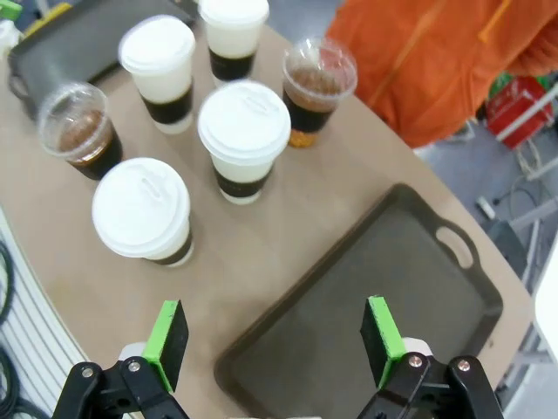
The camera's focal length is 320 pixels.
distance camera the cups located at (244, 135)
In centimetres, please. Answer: Roughly 28 cm.
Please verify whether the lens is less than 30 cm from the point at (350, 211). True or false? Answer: False.
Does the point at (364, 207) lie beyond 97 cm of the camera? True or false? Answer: False.
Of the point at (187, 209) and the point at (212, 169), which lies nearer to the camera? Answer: The point at (187, 209).
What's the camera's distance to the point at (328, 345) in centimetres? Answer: Roughly 40 cm.
